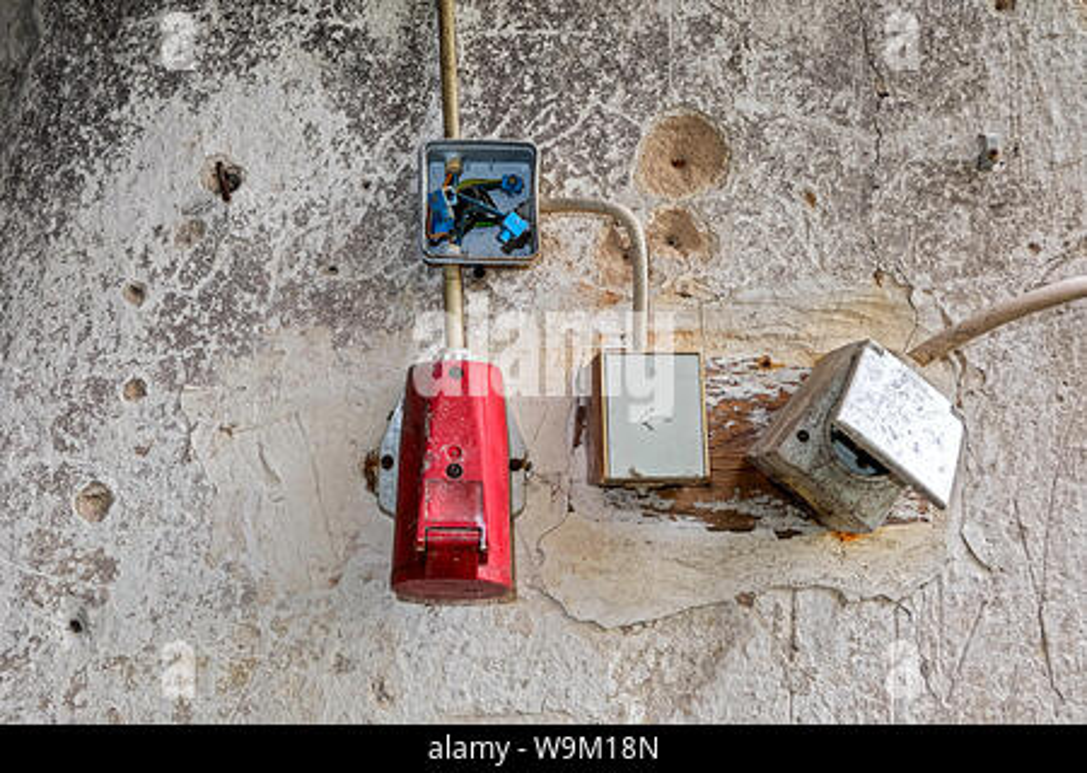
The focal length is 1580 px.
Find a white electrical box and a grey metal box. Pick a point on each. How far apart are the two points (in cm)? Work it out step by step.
White electrical box: pixel (648, 419), depth ≈ 95.9 cm
Grey metal box: pixel (863, 438), depth ≈ 91.6 cm
Offset across the image ≈ 12.2 cm
Depth offset = 95.9 - 91.6 = 4.3 cm
Total distance = sqrt(offset across the image^2 + depth offset^2) = sqrt(12.2^2 + 4.3^2) = 12.9 cm
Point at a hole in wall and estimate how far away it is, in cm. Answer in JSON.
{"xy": [682, 155], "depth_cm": 107.6}
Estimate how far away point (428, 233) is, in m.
1.026
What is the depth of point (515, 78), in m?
1.078
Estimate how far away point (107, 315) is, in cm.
105.2
